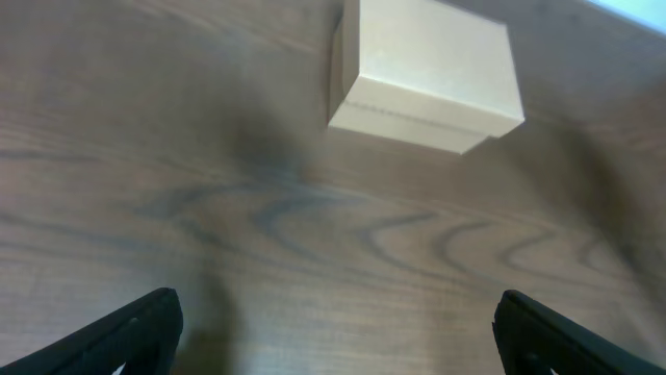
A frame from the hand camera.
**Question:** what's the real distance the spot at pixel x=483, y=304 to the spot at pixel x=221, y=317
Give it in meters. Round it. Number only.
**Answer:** 0.29

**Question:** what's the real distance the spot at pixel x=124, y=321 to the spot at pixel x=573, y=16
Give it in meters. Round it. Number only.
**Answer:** 0.88

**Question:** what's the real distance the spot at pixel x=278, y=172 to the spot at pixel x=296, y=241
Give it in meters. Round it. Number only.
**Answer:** 0.08

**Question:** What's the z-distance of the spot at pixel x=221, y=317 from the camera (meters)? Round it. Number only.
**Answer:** 0.30

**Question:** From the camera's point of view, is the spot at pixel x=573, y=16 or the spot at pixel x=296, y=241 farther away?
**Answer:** spot at pixel x=573, y=16

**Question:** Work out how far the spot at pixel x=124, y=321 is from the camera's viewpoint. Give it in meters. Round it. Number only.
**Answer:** 0.07

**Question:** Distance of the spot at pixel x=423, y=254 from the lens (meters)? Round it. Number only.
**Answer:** 0.39

